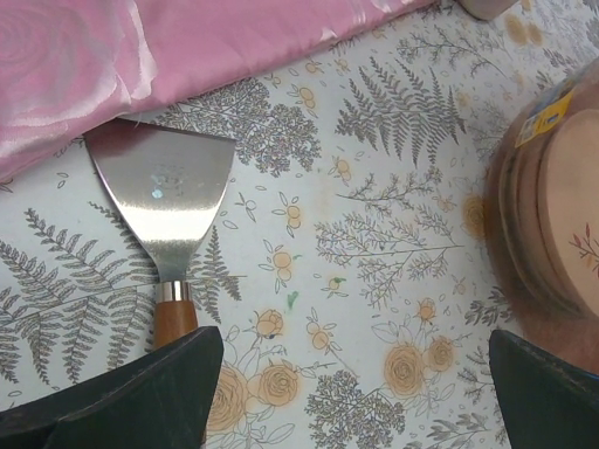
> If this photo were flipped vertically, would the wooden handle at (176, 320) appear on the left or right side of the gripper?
Left
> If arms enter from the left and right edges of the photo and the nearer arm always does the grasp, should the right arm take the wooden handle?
No
